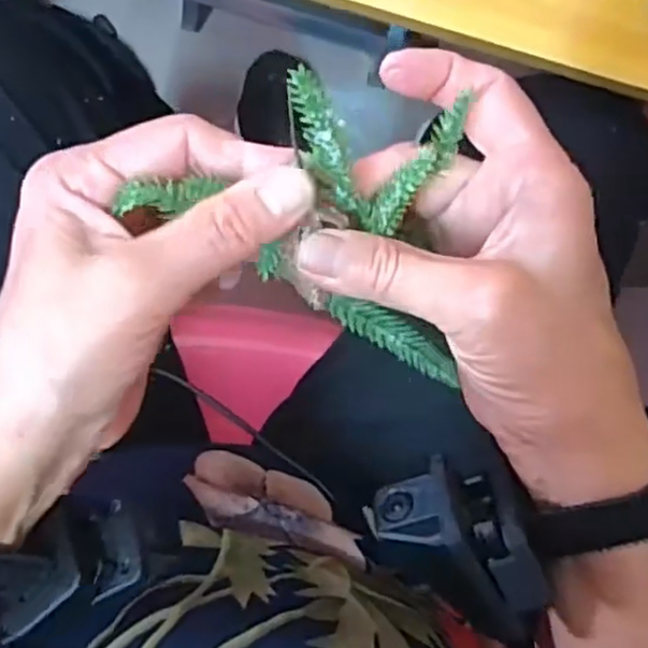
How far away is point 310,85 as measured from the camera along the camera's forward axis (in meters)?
0.195

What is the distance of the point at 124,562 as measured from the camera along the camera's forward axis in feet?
0.841

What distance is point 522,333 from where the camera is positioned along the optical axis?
0.205 metres

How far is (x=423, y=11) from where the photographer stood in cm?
33.9

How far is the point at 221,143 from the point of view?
0.219 meters

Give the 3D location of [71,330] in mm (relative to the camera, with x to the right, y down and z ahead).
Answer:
(-70, 1, 197)

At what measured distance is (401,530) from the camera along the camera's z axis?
0.774ft

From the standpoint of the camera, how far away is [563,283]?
0.213 metres

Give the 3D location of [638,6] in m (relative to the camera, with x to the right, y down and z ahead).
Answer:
(0.155, -0.159, 0.353)

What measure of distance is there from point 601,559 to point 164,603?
0.157 metres

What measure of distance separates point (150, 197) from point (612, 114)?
270 millimetres

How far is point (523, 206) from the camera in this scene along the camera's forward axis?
22.0cm

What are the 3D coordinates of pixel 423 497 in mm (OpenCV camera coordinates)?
(31, 53, 241)

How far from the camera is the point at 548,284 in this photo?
21.0 centimetres
